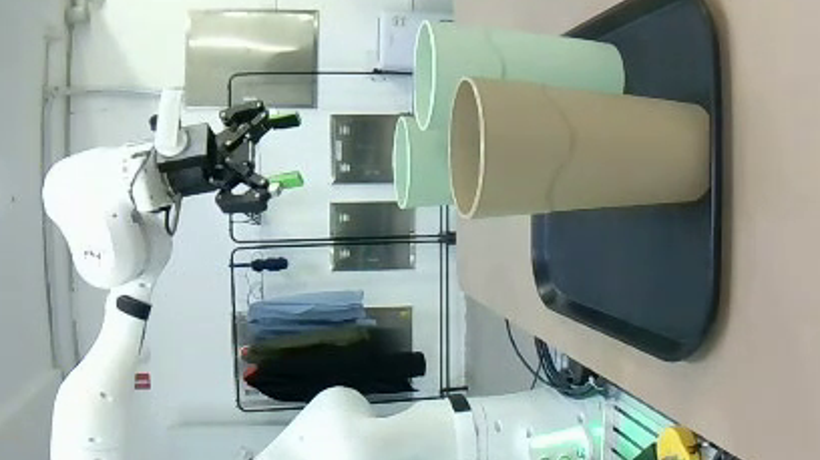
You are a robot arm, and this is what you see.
object width the brown cup:
7.1 cm.
real length of the brown cup:
16.9 cm.
the brown cup distance from lens:
41.1 cm.
